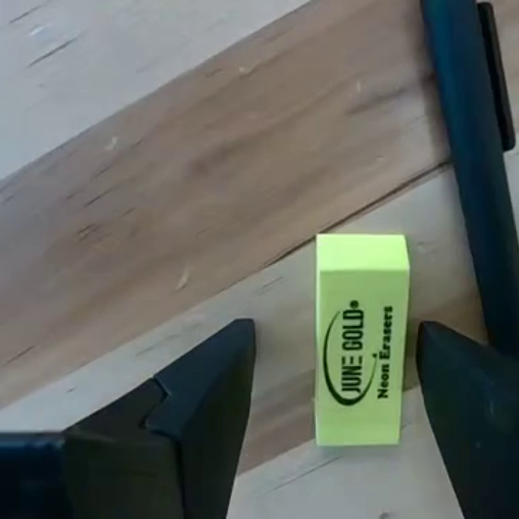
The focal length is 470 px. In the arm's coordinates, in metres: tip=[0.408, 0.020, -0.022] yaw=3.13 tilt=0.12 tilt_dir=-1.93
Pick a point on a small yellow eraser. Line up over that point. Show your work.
Small yellow eraser: pixel (362, 260)
Going straight down, the gripper lands at: (343, 345)
Error right in the image ≈ 0.001 m
Error up in the image ≈ 0.024 m
Image right, in the arm's axes = (cos(yaw), sin(yaw)) = (cos(3.13), sin(3.13)) = (-1.000, 0.012)
Image up, in the arm's axes = (-sin(yaw), cos(yaw)) = (-0.012, -1.000)
Move = error right * image right + error up * image up = 0.001 * (-1.000, 0.012) + 0.024 * (-0.012, -1.000) = (-0.001, -0.024) m
Target = tip + move = (0.408, 0.020) + (-0.001, -0.024) = (0.407, -0.004) m
Distance to move = sqrt((-0.001)^2 + (-0.024)^2) = 0.024 m
Lined up already (within 0.02 m)? 0.024 >= 0.02, so no
